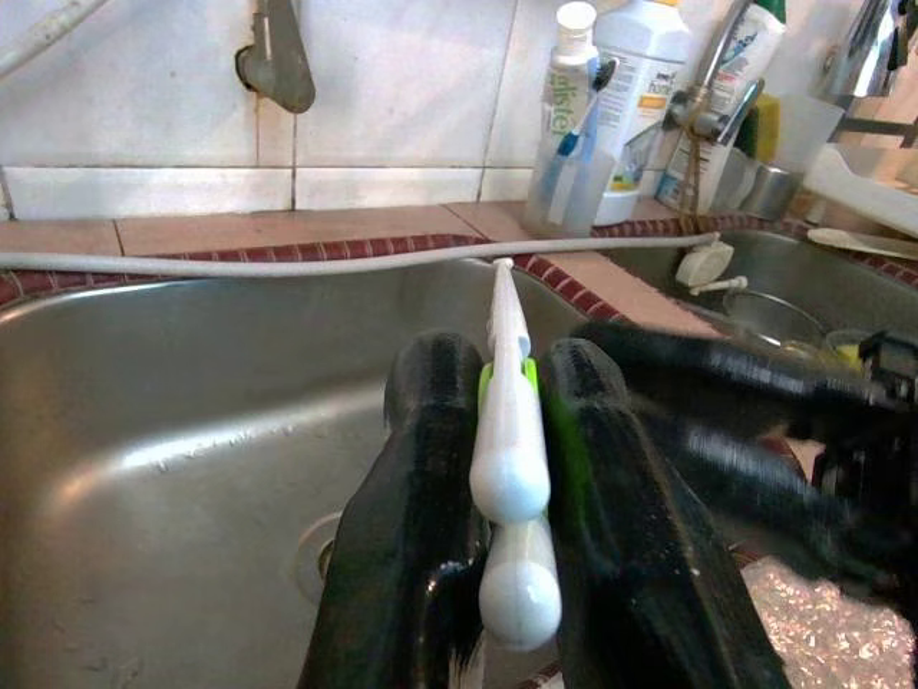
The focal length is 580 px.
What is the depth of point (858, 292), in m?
0.72
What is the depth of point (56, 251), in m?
0.37
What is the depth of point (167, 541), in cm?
39.1
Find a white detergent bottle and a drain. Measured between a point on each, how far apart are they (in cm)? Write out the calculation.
White detergent bottle: at (646, 35), depth: about 50.9 cm
Drain: at (317, 541), depth: about 41.7 cm
Difference across the image: about 50.0 cm
Depth difference = 50.9 - 41.7 = 9.2 cm
Straight-line distance = sqrt(difference across the image^2 + depth difference^2) = sqrt(50.0^2 + 9.2^2) = 50.8 cm
